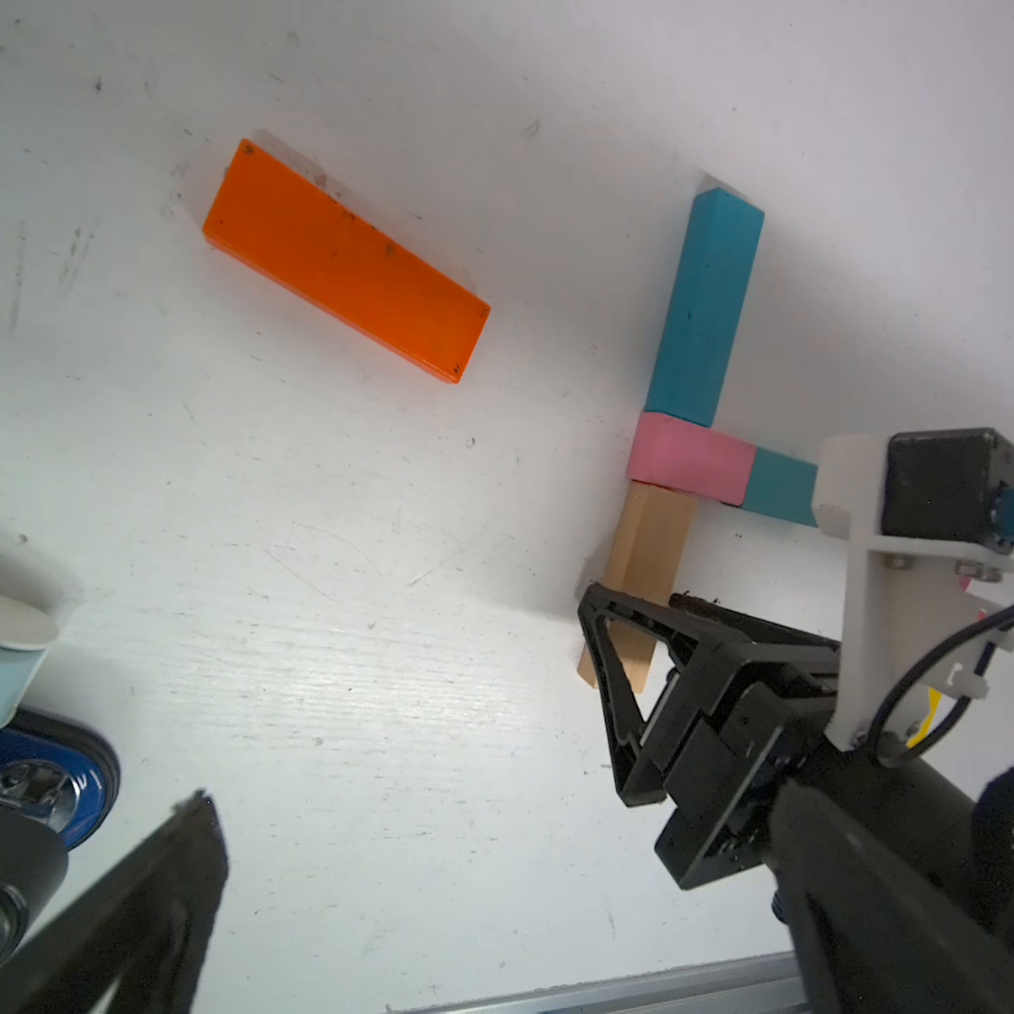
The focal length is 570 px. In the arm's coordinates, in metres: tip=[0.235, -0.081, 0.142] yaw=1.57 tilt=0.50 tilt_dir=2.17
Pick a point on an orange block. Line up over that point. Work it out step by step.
Orange block: pixel (277, 223)
Going straight down, the gripper lands at: (362, 575)
Error right in the picture ≈ -0.023 m
Error up in the picture ≈ 0.113 m
Picture right, in the arm's axes = (cos(yaw), sin(yaw)) = (cos(1.57), sin(1.57)) = (0.001, 1.000)
Picture up, in the arm's axes = (-sin(yaw), cos(yaw)) = (-1.000, 0.001)
Move = error right * picture right + error up * picture up = -0.023 * (0.001, 1.000) + 0.113 * (-1.000, 0.001) = (-0.113, -0.023) m
Target = tip + move = (0.235, -0.081) + (-0.113, -0.023) = (0.122, -0.104) m
Length of the move = sqrt((-0.113)^2 + (-0.023)^2) = 0.115 m
Lined up already (within 0.02 m)? 0.115 >= 0.02, so no
